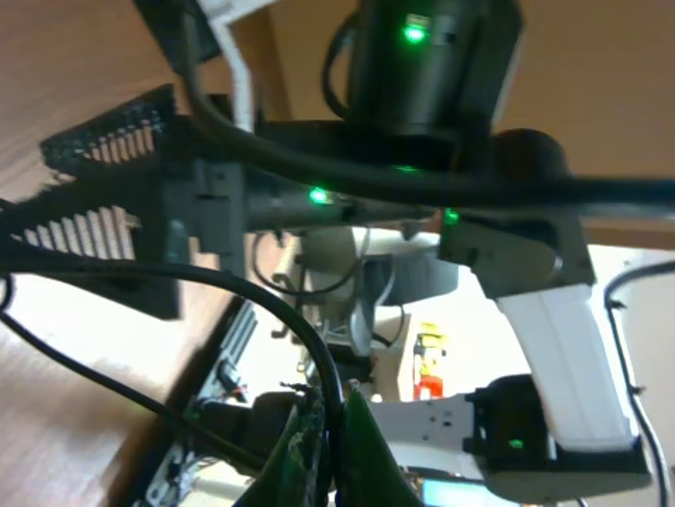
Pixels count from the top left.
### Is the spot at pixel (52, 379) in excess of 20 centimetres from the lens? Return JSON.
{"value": true}

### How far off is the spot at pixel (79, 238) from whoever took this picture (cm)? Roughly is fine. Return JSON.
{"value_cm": 17}

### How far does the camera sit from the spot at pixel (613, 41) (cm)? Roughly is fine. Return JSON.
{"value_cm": 64}

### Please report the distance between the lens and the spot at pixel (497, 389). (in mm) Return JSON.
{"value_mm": 406}

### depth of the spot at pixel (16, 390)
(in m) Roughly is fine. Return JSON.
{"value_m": 0.36}

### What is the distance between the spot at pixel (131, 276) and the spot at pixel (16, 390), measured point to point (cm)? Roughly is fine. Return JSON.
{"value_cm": 27}

